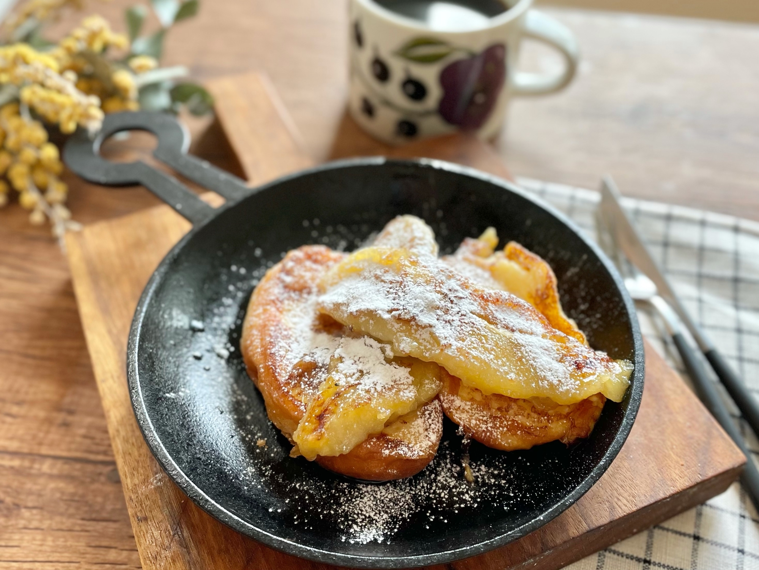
### How long is the caramelized banana slice at (464, 329) please in millimetres?
114

### Which one's nearer, the mug handle at (557, 41) or the caramelized banana slice at (464, 329)?
caramelized banana slice

### For my lab report, what is the width of the mug handle at (557, 41) in millimetres?
30

### Not the length, the width: how wide is the caramelized banana slice at (464, 329) in millimetres?
31

